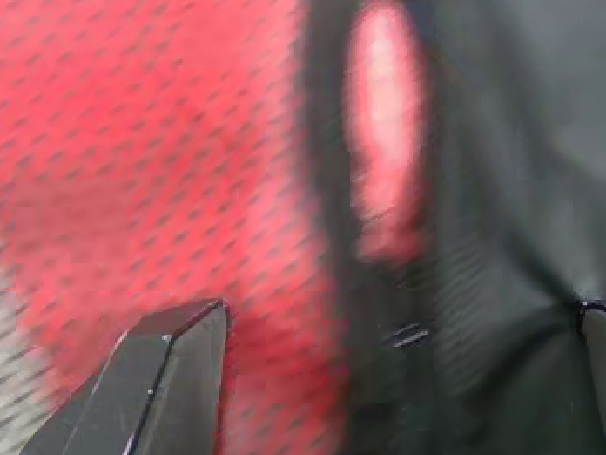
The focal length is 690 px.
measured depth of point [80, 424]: 0.068 meters
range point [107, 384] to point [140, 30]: 0.064 meters
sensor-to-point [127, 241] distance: 0.103 meters
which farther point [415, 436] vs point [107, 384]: point [415, 436]
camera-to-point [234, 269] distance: 0.104 meters
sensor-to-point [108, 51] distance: 0.111 meters
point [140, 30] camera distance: 0.114 meters
